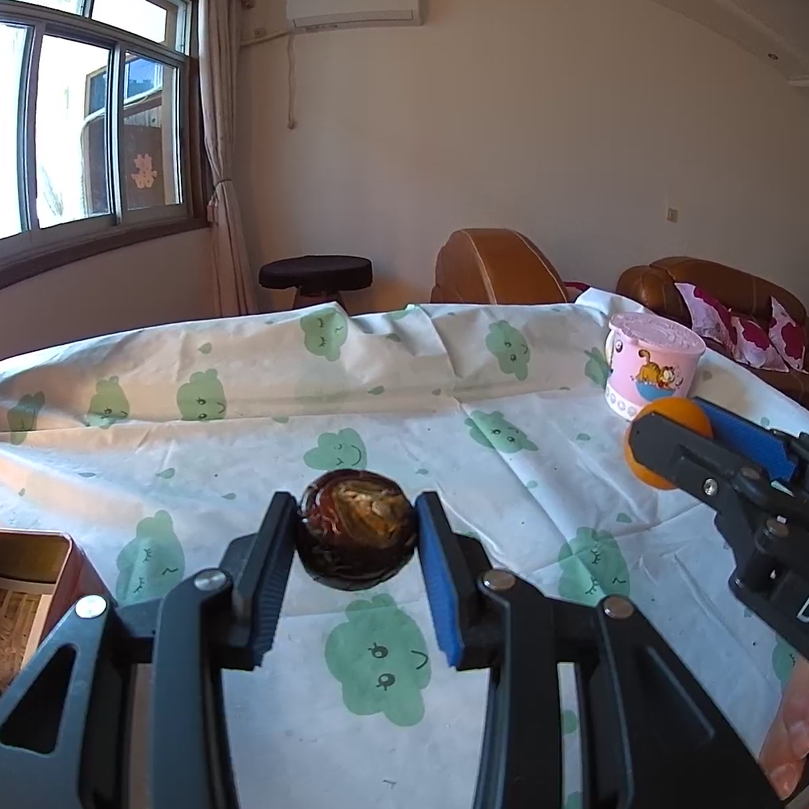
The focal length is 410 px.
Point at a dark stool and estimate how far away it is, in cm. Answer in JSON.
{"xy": [314, 275], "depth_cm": 190.5}
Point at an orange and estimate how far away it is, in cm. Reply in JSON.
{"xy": [681, 411], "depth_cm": 11.1}
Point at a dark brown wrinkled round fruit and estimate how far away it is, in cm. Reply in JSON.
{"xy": [357, 528], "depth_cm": 10.3}
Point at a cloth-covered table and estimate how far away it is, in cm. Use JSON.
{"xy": [248, 425], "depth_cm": 31.5}
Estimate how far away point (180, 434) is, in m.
0.30
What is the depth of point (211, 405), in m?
0.33
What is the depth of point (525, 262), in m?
1.21
